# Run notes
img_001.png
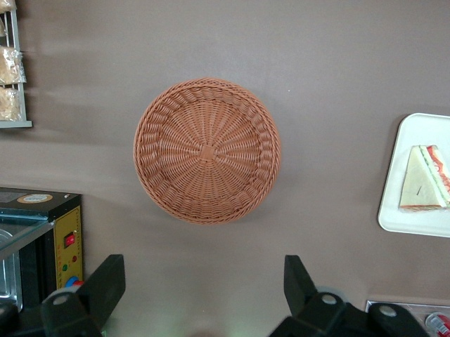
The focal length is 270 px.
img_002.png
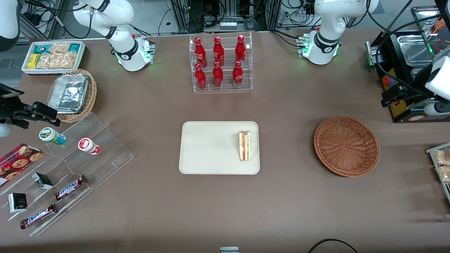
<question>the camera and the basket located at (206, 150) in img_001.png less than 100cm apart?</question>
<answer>Yep.</answer>
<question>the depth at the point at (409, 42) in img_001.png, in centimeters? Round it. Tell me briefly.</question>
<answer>It's roughly 54cm from the lens.</answer>
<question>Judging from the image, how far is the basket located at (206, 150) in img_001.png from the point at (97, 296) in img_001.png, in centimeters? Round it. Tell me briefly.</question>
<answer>They're about 47cm apart.</answer>
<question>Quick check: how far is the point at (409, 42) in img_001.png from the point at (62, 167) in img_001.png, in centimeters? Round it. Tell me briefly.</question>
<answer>Just about 77cm.</answer>
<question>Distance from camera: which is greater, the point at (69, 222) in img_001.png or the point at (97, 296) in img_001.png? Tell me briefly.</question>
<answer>The point at (69, 222) in img_001.png is further.</answer>
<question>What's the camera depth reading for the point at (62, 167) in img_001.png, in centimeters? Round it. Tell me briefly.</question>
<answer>Roughly 61cm.</answer>
